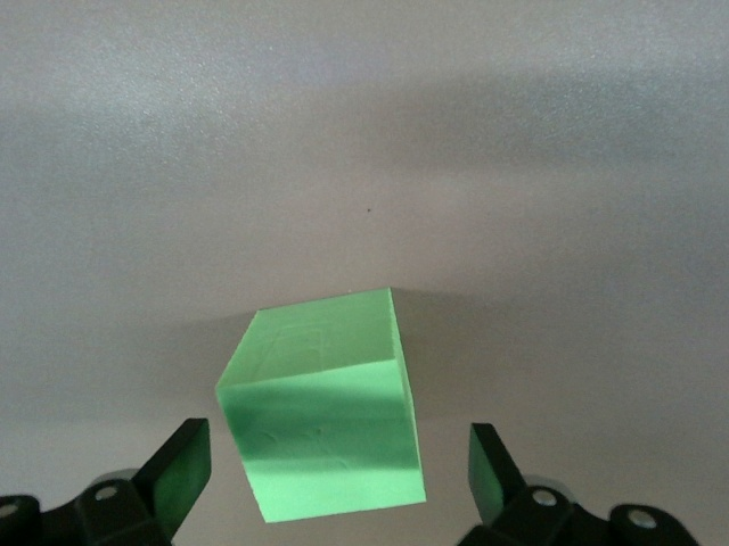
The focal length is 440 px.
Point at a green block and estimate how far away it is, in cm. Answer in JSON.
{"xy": [314, 397], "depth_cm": 14.4}
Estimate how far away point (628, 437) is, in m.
0.220
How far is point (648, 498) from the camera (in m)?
0.234
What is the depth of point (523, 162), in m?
0.174
